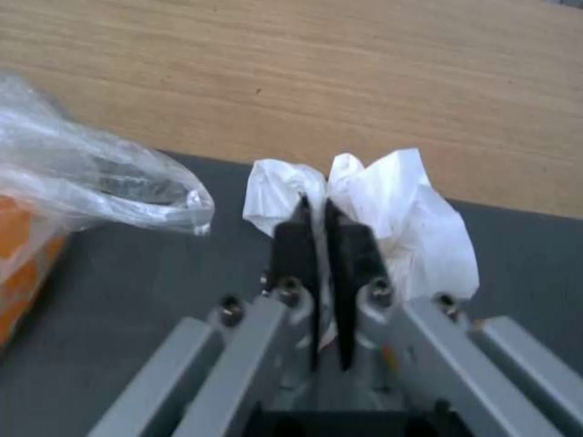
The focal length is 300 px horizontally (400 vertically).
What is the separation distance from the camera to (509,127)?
0.21m

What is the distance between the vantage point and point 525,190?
0.18m

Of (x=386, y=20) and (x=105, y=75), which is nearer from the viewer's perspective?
(x=105, y=75)

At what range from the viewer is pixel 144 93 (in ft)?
0.53

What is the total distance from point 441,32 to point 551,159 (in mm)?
120

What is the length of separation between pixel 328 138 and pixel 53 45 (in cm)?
16.0

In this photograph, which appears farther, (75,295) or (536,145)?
(536,145)

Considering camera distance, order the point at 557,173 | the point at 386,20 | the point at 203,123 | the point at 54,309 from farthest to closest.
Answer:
the point at 386,20 > the point at 557,173 > the point at 203,123 > the point at 54,309

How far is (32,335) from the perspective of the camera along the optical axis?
98 mm

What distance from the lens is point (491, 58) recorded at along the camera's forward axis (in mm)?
252

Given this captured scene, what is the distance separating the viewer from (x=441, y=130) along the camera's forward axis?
19.1 centimetres

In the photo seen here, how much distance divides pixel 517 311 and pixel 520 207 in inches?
2.27

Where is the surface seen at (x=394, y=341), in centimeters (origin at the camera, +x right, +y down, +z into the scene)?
(2.9, 2.6, 8.3)

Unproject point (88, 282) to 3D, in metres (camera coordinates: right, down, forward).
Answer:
(-0.072, 0.017, 0.106)

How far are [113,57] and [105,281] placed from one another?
0.373 feet

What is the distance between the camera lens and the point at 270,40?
20.6 centimetres

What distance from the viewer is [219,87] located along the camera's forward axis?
174mm

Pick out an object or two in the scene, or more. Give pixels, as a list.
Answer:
- crumpled white tissue [413, 219]
